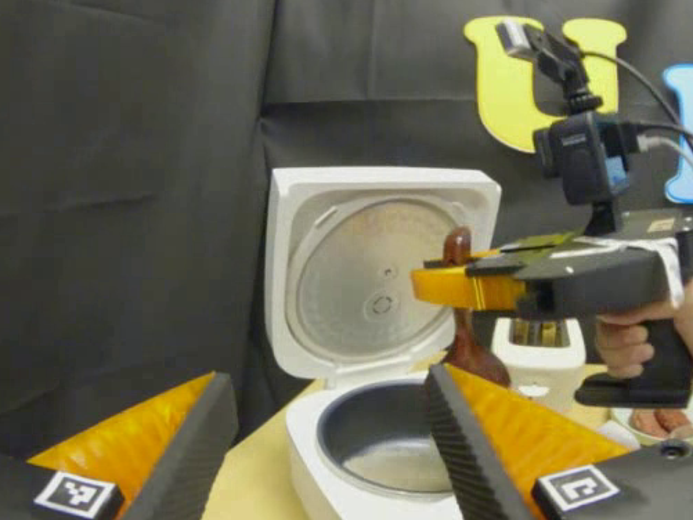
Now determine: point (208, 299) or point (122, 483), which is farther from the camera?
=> point (208, 299)
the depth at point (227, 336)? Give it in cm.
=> 107.0
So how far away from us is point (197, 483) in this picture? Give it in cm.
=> 10.9
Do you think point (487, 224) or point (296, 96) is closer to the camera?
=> point (487, 224)
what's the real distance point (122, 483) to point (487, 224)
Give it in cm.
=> 46.6
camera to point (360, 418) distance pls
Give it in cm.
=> 49.2
